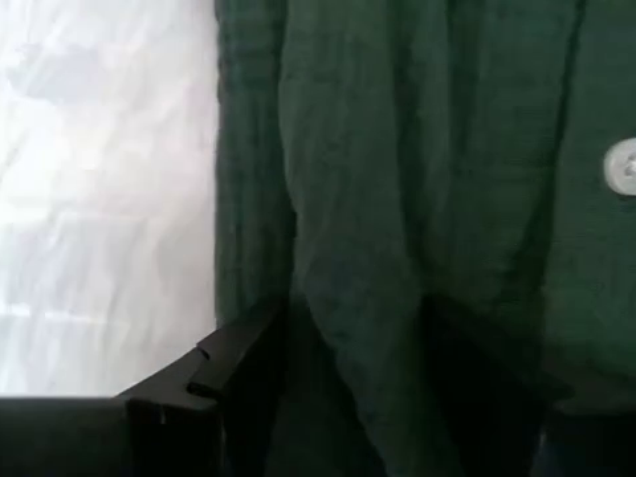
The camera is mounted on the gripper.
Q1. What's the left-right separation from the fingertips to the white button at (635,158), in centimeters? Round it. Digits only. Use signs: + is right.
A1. +7

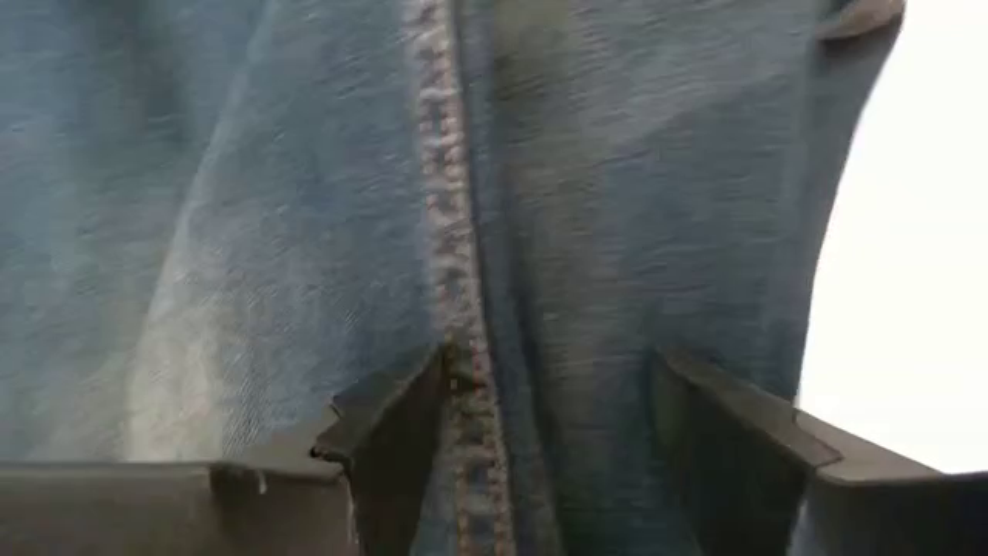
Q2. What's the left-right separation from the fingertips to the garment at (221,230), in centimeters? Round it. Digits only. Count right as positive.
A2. -8

